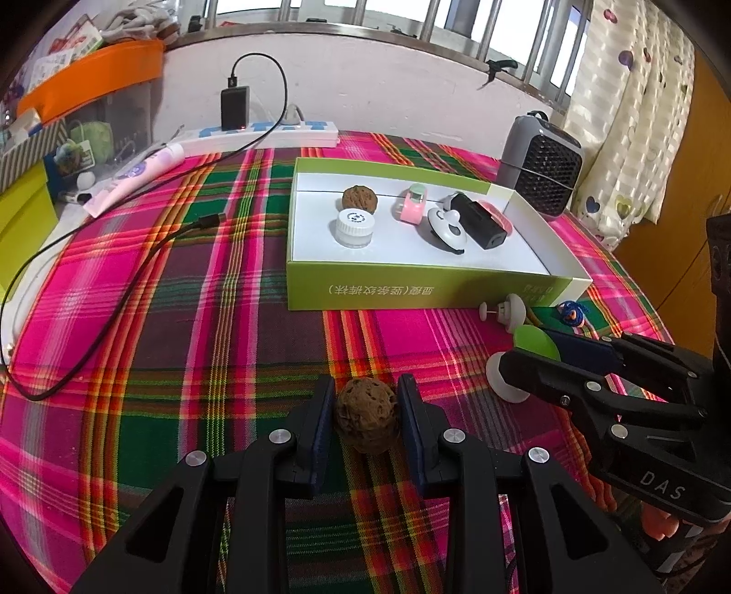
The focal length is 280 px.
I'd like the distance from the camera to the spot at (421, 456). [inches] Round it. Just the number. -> 3
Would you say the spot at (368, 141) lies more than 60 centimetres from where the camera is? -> No.
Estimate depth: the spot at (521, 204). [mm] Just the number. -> 260
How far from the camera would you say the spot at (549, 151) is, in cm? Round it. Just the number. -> 24
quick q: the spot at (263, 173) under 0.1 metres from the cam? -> No.
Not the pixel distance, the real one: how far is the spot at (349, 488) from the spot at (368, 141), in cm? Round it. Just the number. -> 46
